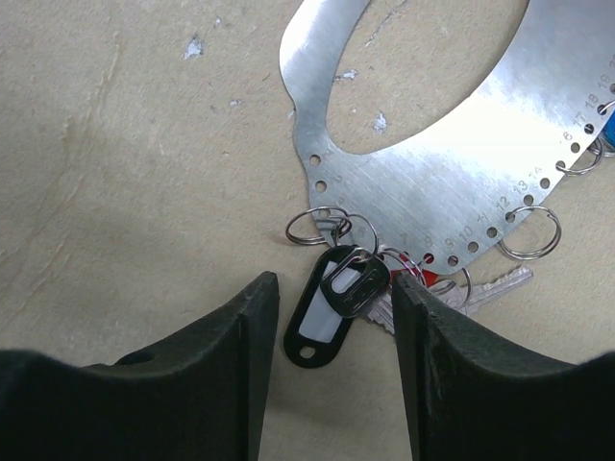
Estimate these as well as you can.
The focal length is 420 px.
[request] The gripper is over the silver key at 501,282 and must go to the black tag at 323,317. Which way across the image should it move, right or left?
[reply] Left.
[request] Pick the item nearer the photo's left edge: the black tag at 323,317 or the silver key at 501,282?
[reply] The black tag.
